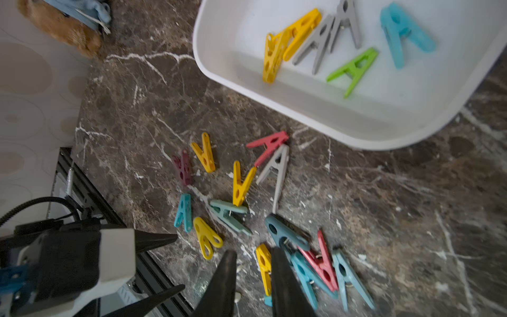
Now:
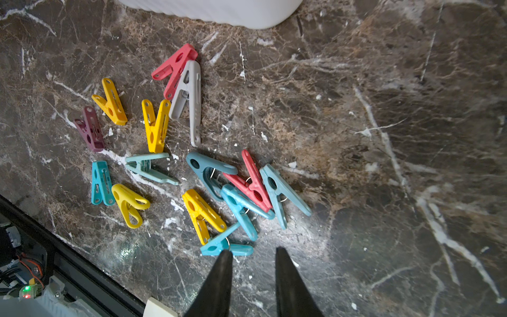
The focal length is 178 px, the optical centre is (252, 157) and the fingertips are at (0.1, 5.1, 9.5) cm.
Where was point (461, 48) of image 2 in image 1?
out of view
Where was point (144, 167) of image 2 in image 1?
[225, 214]
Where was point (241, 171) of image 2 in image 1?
[311, 244]
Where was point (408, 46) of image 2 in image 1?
[500, 195]
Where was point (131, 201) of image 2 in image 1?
[210, 238]
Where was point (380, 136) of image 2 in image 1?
[456, 263]
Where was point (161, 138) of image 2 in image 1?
[244, 195]
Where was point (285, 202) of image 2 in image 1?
[350, 287]
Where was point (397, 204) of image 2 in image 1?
out of view
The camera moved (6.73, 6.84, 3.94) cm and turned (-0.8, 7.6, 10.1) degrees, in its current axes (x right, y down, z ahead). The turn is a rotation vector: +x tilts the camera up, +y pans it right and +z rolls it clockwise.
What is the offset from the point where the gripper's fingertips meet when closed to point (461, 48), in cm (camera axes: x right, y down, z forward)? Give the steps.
Same point in image 1: out of view, so can't triangulate
Depth by eye: about 12.0 cm
Right of the camera: about 14.2 cm
Down from the camera: about -6.9 cm
From the fingertips = (right, down, depth) - fingertips = (14.2, -6.9, 12.0) - (0.1, 5.1, 9.5) = (14.1, -12.0, 2.5) cm
Between the fingers? no
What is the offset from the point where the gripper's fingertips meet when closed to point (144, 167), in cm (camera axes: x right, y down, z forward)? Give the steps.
Same point in image 1: (225, 214)
Lens distortion: small
With the camera's turn undone = (225, 214) rotated by (0.8, -7.6, -10.1) degrees = (211, 219)
Shift in x = 211 - 144 = 67 px
Pixels from centre = 211 - 252 = -41 px
Depth = (focal length * move right - pixels from centre * move ahead) / shift = (178 * 6.73 - (-41) * 3.94) / 67 = (1197.94 - (-161.54)) / 67 = 1359.48 / 67 = 20.3 cm
Right of the camera = (x - centre x) * depth / focal length = (144 - 252) * 20.3 / 178 = -12.3 cm
Down from the camera = (y - centre y) * depth / focal length = (167 - 157) * 20.3 / 178 = 1.1 cm
From the fingertips = (right, down, depth) - fingertips = (-12.3, 1.1, 20.3) - (0.1, 5.1, 9.5) = (-12.4, -4.0, 10.8) cm
Between the fingers? no
